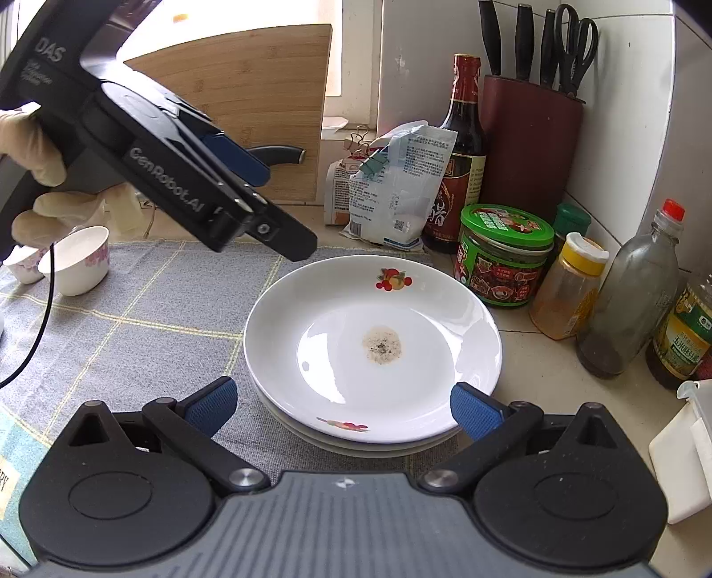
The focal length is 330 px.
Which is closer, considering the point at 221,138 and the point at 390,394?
the point at 221,138

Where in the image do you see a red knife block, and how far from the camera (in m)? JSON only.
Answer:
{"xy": [530, 142], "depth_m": 0.300}

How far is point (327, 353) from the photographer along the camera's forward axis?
25.5cm

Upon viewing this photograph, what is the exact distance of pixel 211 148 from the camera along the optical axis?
191 mm

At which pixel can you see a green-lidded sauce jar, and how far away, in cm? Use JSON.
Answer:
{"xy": [505, 256], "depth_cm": 28.2}

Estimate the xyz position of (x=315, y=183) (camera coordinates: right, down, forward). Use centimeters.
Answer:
(-3.5, -14.6, 38.5)

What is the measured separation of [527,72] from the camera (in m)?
0.300

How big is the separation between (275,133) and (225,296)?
21.3cm

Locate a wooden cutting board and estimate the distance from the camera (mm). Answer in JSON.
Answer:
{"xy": [263, 111], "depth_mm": 361}

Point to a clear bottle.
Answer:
(632, 303)

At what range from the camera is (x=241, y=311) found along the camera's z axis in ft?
1.006

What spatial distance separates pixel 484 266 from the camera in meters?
0.301

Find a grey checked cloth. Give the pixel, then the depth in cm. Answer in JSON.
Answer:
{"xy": [147, 311], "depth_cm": 30.3}

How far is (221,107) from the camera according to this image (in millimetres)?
363

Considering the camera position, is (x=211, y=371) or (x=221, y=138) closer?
(x=221, y=138)

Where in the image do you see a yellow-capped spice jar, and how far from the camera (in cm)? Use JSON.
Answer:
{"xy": [570, 289], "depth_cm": 25.6}

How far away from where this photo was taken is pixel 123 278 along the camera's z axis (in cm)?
34.6

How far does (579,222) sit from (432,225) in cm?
17.7

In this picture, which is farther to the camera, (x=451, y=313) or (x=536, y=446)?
(x=451, y=313)

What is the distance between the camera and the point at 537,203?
0.340 metres

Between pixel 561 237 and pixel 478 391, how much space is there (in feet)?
0.848

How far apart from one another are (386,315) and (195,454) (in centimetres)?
23.6

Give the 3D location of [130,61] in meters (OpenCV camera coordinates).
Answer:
(-0.347, -0.392, 0.341)
